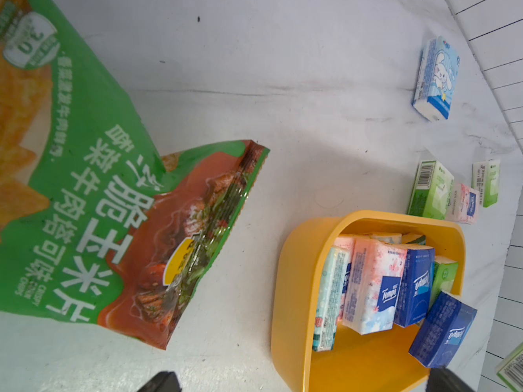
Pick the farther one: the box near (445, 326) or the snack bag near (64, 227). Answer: The box is the more distant one.
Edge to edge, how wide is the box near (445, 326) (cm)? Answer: That'd be about 5cm.
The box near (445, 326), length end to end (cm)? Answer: 7cm or so.
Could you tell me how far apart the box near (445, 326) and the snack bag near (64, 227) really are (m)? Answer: Just about 0.31m.
